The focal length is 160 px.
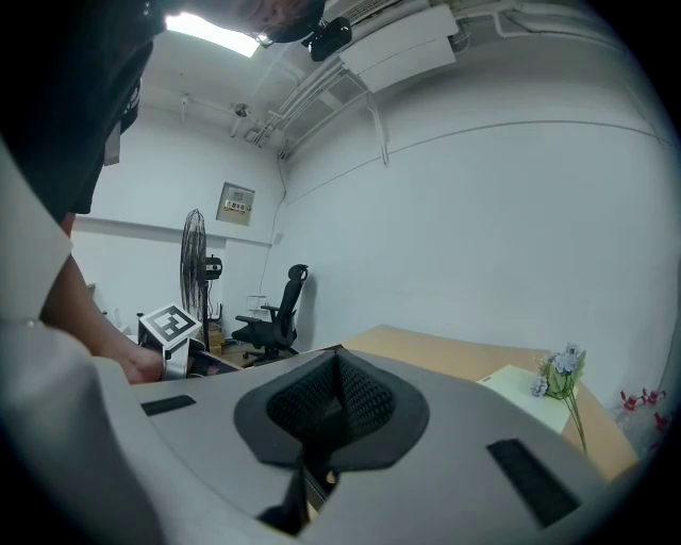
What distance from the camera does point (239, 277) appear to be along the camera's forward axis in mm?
2050

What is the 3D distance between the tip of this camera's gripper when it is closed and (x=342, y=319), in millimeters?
1316

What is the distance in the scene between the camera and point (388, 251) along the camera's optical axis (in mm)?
1119

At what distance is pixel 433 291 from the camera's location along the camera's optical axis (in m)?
0.885

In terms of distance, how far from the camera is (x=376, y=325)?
3.721 feet

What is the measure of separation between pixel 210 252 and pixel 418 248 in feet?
7.602

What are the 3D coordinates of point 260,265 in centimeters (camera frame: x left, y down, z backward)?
(116.2, -7.0, -224.1)

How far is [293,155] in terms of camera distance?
2.201 metres

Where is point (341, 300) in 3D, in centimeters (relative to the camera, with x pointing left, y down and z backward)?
(-1.8, 26.5, -139.1)

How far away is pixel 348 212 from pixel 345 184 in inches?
12.66

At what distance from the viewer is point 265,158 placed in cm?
206.1

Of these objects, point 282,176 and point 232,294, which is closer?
point 232,294

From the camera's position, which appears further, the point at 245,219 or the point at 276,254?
the point at 276,254

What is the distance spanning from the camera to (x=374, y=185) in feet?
4.067

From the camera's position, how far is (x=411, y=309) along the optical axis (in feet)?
3.179

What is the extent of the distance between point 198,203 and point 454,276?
266.6 cm

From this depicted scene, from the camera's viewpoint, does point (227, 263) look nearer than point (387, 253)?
No

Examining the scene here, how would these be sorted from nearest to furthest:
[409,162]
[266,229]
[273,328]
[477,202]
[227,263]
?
1. [477,202]
2. [409,162]
3. [273,328]
4. [227,263]
5. [266,229]

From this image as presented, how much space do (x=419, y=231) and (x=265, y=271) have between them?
2115 millimetres

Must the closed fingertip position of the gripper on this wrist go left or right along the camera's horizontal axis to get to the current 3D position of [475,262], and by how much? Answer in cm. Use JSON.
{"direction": "right", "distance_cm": 75.5}

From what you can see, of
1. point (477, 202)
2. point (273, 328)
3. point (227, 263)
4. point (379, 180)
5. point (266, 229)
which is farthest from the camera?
point (266, 229)

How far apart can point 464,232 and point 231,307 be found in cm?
262.8

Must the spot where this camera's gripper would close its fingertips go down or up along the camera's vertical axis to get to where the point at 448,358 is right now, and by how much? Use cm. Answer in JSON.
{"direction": "down", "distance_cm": 30.3}

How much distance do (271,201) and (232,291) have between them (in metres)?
1.419

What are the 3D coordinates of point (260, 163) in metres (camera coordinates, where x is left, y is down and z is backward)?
(1.181, -1.606, -2.020)

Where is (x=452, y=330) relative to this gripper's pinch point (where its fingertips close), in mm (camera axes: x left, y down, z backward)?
(-656, 291, -672)

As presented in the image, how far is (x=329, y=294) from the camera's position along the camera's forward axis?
1502 millimetres
